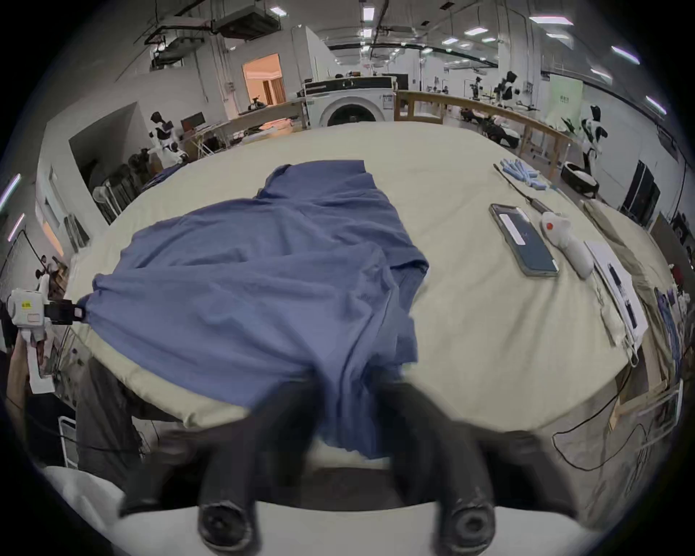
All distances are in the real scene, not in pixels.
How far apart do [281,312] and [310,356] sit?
56mm

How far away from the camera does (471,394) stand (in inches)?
4.89

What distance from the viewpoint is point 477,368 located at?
13.6 cm

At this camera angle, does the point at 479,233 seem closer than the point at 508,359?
No

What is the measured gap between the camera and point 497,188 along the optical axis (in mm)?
321

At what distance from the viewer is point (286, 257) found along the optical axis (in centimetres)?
25.1

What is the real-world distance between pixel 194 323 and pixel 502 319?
341mm

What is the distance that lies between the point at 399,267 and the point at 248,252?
208 millimetres

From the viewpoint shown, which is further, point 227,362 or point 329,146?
point 329,146

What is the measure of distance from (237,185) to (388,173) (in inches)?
14.08

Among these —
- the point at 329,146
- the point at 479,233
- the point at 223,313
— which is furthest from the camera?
the point at 329,146

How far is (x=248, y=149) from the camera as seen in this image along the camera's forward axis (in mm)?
742

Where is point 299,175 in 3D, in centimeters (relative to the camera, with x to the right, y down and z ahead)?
(-8.5, -18.3, 33.1)

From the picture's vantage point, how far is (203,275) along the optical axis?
244 millimetres

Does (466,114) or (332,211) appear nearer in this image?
(332,211)

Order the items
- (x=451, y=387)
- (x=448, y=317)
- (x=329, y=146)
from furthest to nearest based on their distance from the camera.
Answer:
1. (x=329, y=146)
2. (x=448, y=317)
3. (x=451, y=387)

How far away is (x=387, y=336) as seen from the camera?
0.175 m

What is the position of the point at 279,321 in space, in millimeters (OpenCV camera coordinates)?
(-68, 44, 197)

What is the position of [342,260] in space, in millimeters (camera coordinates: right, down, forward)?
(-5, -21, 243)

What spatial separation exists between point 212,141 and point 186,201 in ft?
18.447

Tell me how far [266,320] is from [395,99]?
156.5 centimetres

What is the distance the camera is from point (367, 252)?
249 mm

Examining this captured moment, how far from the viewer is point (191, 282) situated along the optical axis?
239 mm
